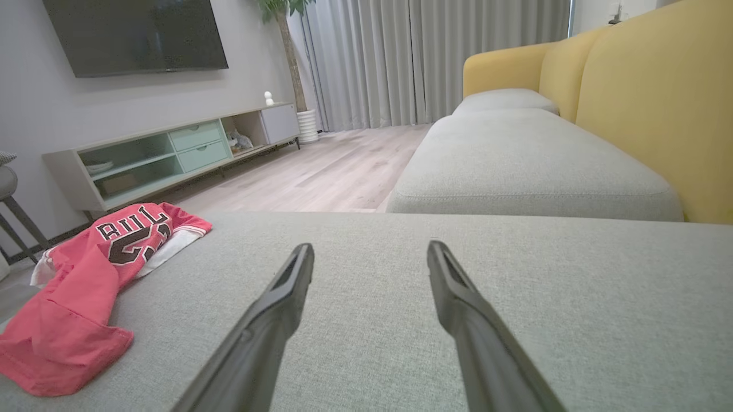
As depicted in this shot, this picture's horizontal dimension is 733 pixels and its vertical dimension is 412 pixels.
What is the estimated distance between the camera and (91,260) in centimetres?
32.4

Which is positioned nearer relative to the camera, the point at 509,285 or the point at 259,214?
the point at 509,285

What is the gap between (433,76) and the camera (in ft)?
10.981

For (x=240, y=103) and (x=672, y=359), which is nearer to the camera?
(x=672, y=359)

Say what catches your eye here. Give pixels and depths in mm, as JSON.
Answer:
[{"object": "garment", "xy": [86, 286], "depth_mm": 289}]

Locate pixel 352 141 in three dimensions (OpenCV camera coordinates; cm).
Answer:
(-16.4, -100.1, 322.0)

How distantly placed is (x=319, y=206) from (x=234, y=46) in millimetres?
2285

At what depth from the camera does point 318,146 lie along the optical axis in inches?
125.47

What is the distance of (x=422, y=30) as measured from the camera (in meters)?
3.172

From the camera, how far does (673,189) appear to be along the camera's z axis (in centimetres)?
50.1

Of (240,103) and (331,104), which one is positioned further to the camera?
(331,104)

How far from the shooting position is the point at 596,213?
507mm

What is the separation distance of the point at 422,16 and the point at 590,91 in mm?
2719

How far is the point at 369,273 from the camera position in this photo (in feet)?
0.986

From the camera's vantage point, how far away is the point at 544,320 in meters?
0.216

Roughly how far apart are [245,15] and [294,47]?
0.581 metres

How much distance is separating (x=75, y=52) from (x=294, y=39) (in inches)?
99.00

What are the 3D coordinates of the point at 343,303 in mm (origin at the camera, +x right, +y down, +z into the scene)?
(-22, 71, 266)
